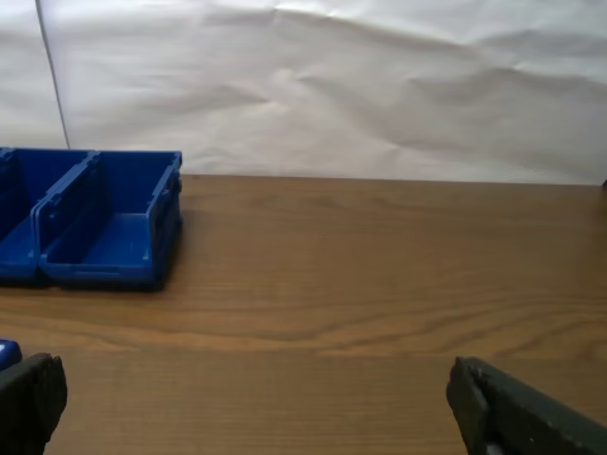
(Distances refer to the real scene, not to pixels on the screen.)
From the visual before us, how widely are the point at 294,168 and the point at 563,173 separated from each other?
0.399 meters

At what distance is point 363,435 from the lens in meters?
0.270

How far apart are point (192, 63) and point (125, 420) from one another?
1.425 ft

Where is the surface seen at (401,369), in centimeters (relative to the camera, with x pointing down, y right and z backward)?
(10.8, 7.3, -32.1)

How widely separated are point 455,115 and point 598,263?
0.250 meters

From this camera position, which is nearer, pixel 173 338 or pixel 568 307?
pixel 173 338

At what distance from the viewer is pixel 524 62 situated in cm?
56.5

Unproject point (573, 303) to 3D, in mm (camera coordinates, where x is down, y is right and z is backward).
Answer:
(72, 250, -412)

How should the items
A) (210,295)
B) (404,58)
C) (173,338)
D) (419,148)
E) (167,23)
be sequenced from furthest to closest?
(419,148)
(404,58)
(167,23)
(210,295)
(173,338)

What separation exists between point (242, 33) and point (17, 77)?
306mm

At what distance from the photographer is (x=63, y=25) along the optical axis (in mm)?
490

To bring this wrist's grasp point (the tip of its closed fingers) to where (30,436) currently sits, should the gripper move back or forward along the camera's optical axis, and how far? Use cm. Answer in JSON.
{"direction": "back", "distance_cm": 1.9}

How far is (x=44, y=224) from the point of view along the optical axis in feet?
1.102

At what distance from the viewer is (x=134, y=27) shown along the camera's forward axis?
1.637 feet

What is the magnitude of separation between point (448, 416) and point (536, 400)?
24.0 cm

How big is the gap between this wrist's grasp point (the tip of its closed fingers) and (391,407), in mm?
225

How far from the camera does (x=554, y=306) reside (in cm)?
40.7

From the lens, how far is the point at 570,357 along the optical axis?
1.153 feet

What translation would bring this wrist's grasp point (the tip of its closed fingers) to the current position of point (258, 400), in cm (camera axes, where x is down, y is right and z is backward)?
(8.9, -2.2, -18.6)

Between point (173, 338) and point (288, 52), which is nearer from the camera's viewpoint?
point (173, 338)

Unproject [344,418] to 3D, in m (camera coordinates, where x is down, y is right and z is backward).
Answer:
(0.128, 0.027, -0.279)

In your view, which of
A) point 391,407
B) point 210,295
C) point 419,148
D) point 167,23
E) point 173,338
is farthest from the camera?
point 419,148

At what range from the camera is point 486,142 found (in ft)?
2.028

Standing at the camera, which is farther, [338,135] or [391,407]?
[338,135]

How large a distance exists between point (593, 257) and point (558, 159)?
20.5 cm

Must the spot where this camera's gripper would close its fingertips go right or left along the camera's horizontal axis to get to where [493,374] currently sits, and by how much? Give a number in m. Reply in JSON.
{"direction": "right", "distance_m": 0.049}

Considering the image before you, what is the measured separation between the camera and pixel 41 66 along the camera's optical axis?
1.669 feet
